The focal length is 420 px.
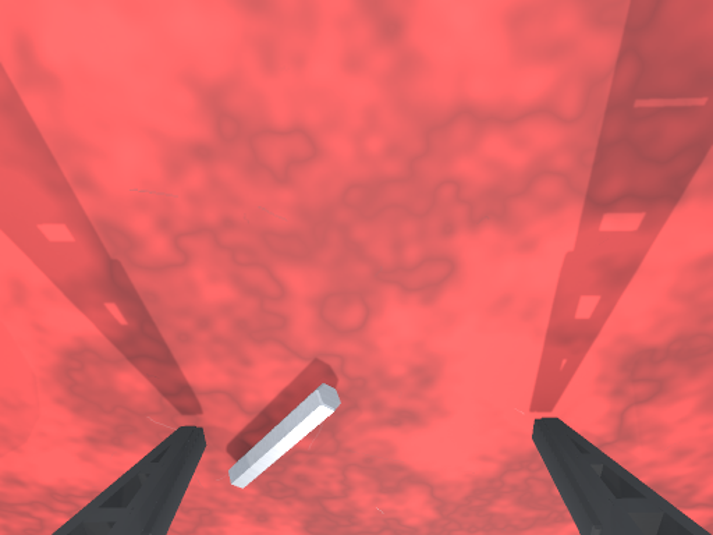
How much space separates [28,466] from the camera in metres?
0.141

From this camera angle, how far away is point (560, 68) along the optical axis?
7.0cm

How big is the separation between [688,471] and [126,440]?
7.27 inches

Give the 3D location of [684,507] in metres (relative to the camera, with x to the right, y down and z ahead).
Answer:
(0.120, 0.088, 0.152)

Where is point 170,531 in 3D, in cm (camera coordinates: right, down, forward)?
(-7.5, 10.6, 16.7)

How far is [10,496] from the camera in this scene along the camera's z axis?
15.3cm

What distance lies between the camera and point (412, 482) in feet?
0.474

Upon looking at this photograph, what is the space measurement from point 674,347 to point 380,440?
0.278 ft

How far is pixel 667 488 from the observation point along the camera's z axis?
5.69 inches

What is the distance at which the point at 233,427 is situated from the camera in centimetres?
12.8

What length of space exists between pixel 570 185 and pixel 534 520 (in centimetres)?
13.8

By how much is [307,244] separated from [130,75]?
4.4 centimetres

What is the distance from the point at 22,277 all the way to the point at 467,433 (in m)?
0.126

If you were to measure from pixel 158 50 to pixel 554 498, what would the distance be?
17.7cm

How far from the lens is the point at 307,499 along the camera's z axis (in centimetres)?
15.2

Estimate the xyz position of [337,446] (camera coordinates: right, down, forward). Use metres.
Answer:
(-0.006, 0.057, 0.133)

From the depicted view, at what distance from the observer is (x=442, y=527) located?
16.2 cm

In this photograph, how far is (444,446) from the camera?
13.2cm
